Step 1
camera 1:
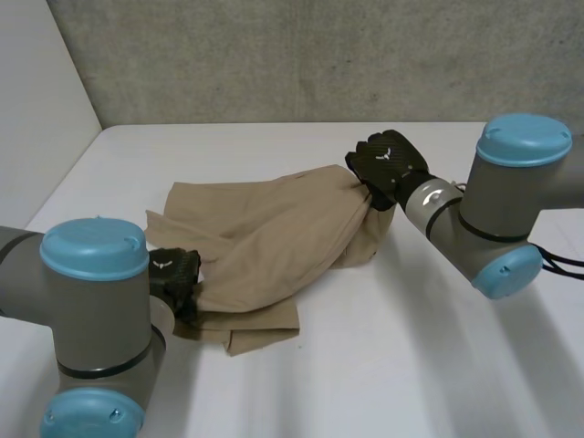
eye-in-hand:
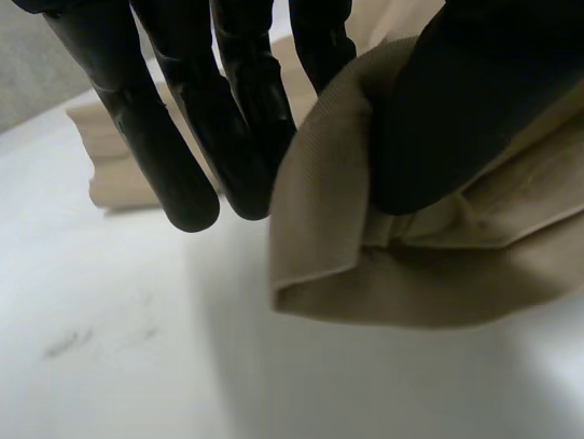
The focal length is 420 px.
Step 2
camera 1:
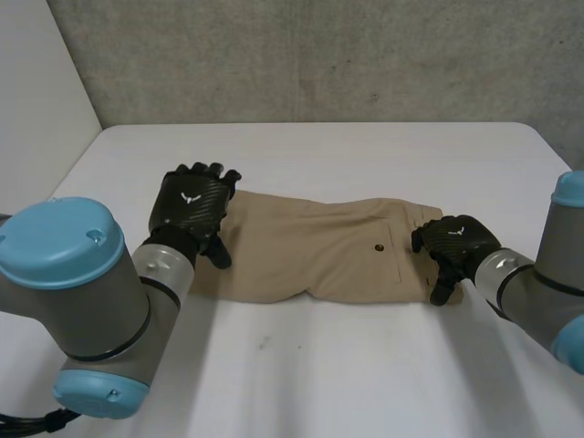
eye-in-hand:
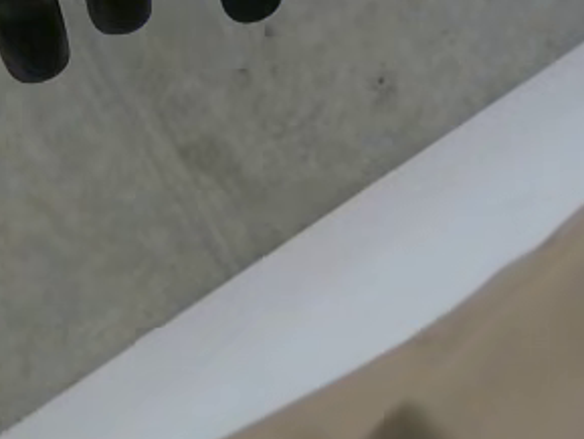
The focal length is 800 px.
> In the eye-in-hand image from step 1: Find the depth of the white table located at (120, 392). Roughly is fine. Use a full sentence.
The camera's distance to the white table located at (120, 392) comes out to 19 cm.
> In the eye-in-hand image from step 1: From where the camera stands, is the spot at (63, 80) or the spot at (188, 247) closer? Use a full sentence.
Between the spot at (63, 80) and the spot at (188, 247), the one closer to the camera is the spot at (188, 247).
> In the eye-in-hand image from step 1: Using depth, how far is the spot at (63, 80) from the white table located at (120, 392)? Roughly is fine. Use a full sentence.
The estimated distance from the white table located at (120, 392) to the spot at (63, 80) is 61 cm.
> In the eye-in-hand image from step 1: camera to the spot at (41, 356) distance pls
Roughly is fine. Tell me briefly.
The depth of the spot at (41, 356) is 22 cm.
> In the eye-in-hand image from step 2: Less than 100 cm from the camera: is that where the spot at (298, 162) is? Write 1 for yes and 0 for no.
1
